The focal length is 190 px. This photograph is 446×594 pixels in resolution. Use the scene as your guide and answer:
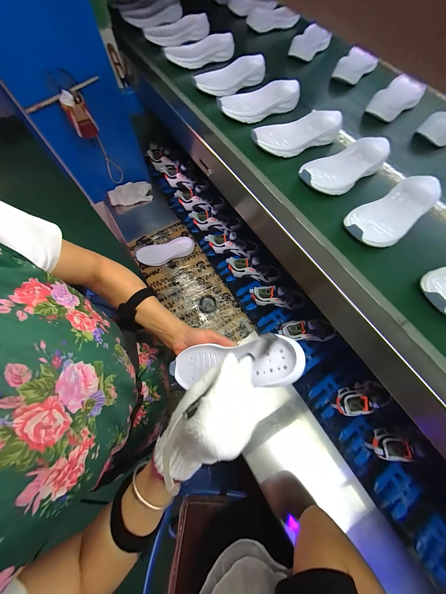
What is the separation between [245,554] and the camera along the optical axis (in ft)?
1.546

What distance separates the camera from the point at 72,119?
57.9 cm

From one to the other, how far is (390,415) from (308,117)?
85.2 centimetres

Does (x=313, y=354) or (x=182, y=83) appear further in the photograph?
(x=313, y=354)

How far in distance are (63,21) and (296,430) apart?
77.80 inches

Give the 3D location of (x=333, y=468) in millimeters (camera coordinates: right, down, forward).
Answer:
(565, 874, 978)

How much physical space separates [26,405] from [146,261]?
626 millimetres

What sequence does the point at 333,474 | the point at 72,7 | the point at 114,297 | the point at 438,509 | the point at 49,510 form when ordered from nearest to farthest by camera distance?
the point at 49,510 < the point at 114,297 < the point at 72,7 < the point at 438,509 < the point at 333,474

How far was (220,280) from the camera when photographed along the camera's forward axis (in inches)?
28.17

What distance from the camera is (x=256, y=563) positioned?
17.91 inches

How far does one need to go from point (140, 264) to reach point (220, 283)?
314 mm

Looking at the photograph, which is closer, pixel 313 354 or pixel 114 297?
pixel 114 297

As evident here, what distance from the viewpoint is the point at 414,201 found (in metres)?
0.355

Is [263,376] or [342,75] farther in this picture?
[342,75]

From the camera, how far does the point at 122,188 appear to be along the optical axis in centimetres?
81.4

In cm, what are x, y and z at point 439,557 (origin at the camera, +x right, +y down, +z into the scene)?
(56.5, 68.0, 50.0)

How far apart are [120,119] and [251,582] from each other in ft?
4.599

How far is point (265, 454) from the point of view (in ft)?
3.852

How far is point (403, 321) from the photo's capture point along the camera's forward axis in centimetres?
29.7

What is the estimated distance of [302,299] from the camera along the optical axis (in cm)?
70.7

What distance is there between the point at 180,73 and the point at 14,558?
88.6 centimetres

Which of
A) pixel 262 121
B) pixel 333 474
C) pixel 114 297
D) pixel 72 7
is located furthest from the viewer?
pixel 333 474

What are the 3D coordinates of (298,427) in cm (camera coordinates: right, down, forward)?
(46.5, 80.9, 118.6)
